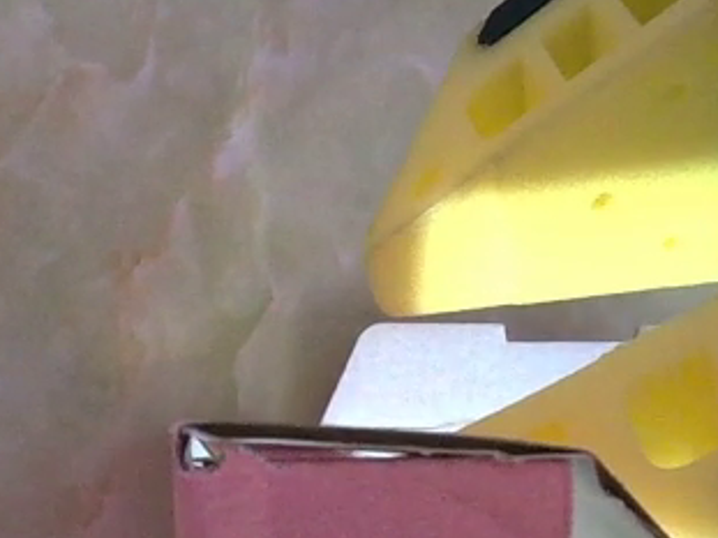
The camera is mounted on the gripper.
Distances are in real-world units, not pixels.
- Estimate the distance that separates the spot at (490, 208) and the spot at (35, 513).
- 3.9 inches
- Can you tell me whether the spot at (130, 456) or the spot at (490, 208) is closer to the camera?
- the spot at (490, 208)
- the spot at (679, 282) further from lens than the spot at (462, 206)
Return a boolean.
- true
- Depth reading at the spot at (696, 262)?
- 5.6 inches
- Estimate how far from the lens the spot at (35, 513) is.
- 6.3 inches
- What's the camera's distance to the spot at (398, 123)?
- 9.0 inches
